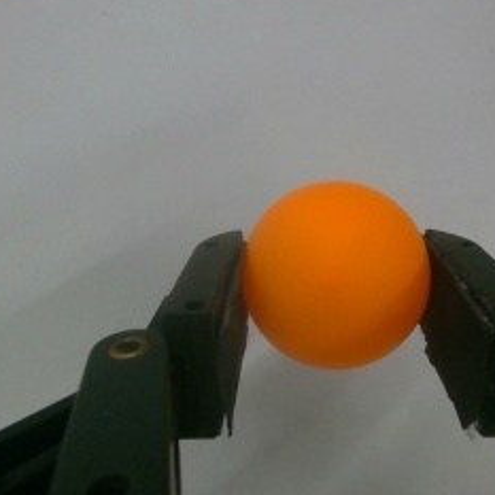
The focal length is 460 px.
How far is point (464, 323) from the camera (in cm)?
7.4
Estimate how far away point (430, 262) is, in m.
0.087
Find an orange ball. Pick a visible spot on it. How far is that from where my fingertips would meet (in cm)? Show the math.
Where the fingertips would meet: pixel (328, 270), depth ≈ 11.4 cm
Orange ball: pixel (336, 260), depth ≈ 7.3 cm
Forward = object depth - fingertip depth = 7.3 - 11.4 = -4.1 cm
Right of the fingertips ≈ -0.2 cm
Down from the fingertips ≈ -0.4 cm
Straight-line distance = sqrt(forward^2 + right^2 + down^2) = sqrt((-4.1)^2 + (-0.2)^2 + (-0.4)^2) = 4.1 cm
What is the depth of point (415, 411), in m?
0.153
